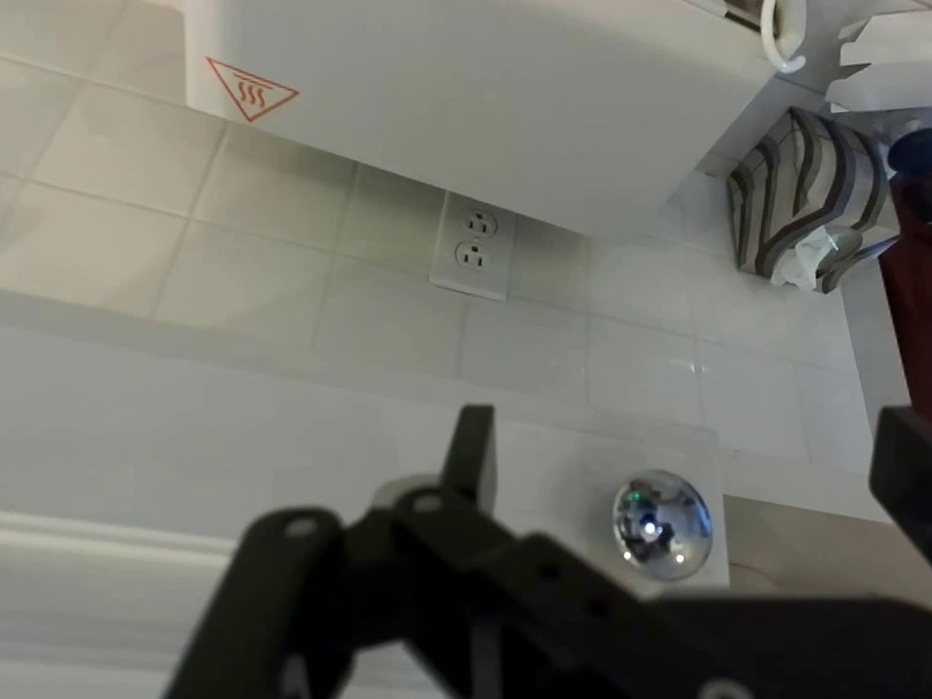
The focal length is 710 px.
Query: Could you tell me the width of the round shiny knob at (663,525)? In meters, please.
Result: Maybe 0.030 meters.
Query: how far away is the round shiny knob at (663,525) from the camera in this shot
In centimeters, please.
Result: 21.0 centimeters or so.
